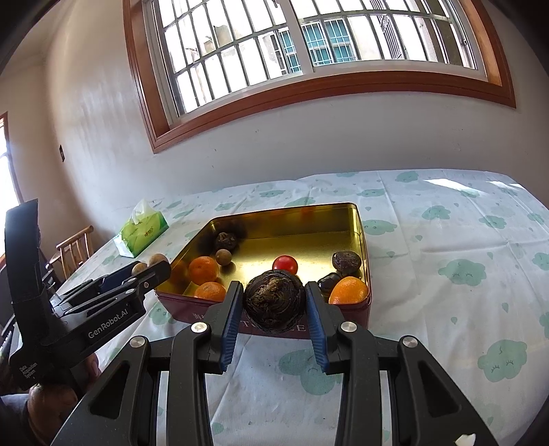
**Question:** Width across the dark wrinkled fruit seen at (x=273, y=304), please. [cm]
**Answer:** 3.4

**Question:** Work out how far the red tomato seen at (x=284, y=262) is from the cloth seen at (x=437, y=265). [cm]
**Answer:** 18.8

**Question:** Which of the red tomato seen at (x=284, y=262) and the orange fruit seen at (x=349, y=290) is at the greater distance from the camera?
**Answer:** red tomato

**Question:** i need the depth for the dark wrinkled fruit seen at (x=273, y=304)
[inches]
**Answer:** 4.1

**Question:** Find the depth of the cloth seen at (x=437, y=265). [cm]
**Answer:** 19.4

